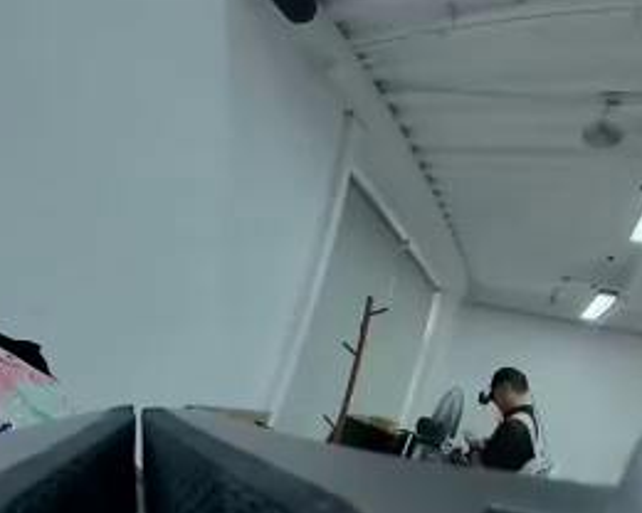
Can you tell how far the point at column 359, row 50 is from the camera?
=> roughly 216 cm
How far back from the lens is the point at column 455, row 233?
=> roughly 456 cm
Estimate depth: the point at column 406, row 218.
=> roughly 356 cm
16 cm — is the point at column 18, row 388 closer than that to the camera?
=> no
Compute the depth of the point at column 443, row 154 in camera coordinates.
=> roughly 308 cm
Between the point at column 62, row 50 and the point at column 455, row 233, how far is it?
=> roughly 437 cm
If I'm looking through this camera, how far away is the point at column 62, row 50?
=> roughly 83 cm
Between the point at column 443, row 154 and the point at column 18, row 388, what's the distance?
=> roughly 319 cm
